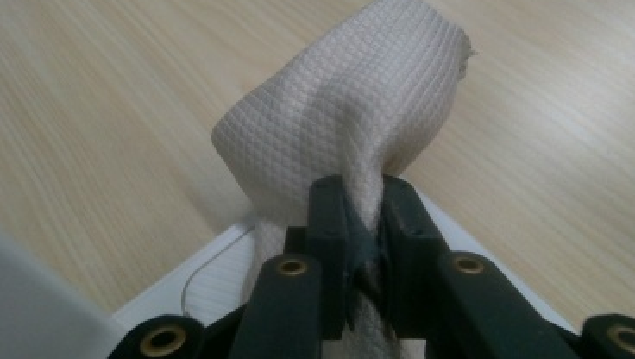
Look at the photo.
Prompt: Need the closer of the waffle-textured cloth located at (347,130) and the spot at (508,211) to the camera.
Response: I'd say the waffle-textured cloth located at (347,130).

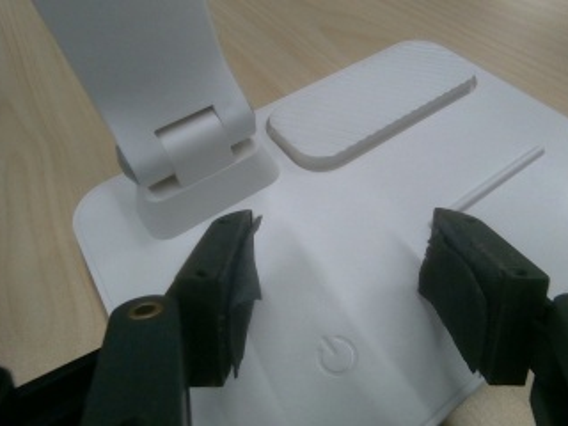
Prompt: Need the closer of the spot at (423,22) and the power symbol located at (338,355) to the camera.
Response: I'd say the power symbol located at (338,355).

